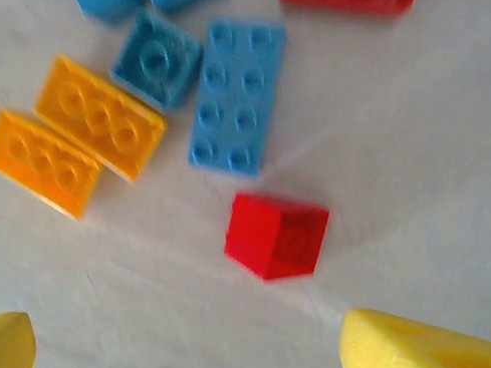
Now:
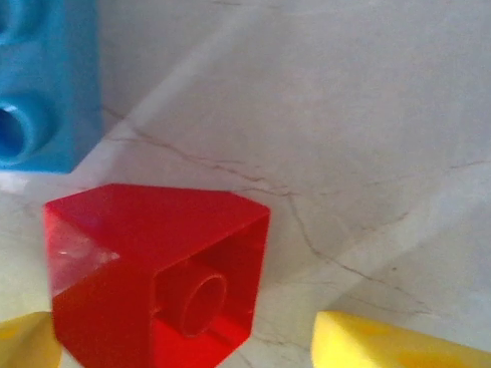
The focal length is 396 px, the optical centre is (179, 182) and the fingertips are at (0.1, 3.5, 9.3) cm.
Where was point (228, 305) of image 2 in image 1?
[305, 249]
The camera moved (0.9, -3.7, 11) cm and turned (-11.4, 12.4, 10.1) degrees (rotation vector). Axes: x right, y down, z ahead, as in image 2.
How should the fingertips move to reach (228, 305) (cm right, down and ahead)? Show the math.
In image 1: (305, 249)
Lens distortion: small
With the camera's turn undone = (305, 249) rotated by (11.4, -12.4, -10.1) degrees = (217, 154)
Disparity in y = 154 - 305 = -151 px
Pixels from centre = 154 - 182 = -28 px
Depth = (focal length × move down - pixels from centre × move ahead) / disparity = (396 × (-3.7) - (-28) × 11) / (-151) = (-1465.2 - (-308)) / (-151) = -1157.2 / (-151) = 7.7 cm
Right of the camera = (x - centre x) × depth / focal length = (228 - 179) × 7.7 / 396 = 1.0 cm
Down from the camera = (y - centre y) × depth / focal length = (305 - 182) × 7.7 / 396 = 2.4 cm
From the fingertips = (right, down, depth) - fingertips = (1.0, 2.4, 7.7) - (0.1, 3.5, 9.3) = (0.9, -1.1, -1.6) cm
Is that point where the fingertips would close? maybe
